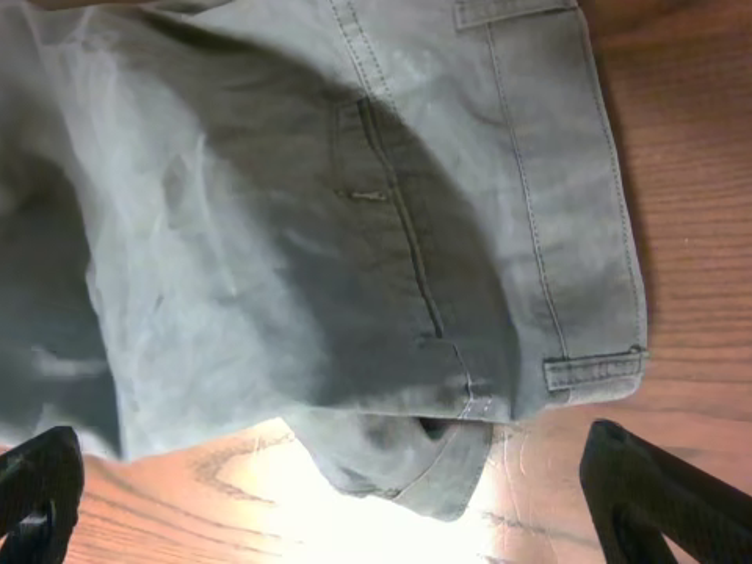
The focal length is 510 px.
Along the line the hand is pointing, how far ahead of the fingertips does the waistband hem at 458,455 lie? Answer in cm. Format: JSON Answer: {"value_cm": 11.1}
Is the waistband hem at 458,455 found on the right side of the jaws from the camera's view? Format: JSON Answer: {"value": true}
